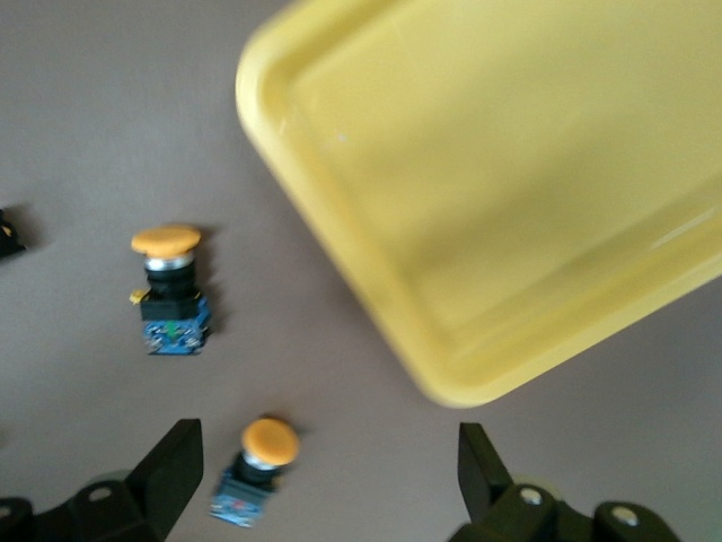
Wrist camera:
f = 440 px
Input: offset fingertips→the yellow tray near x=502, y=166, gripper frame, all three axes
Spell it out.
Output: right: four inches / up: four inches / forward: five inches
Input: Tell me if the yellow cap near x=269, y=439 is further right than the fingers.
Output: no
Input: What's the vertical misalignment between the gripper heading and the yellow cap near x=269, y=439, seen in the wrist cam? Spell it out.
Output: down: three inches
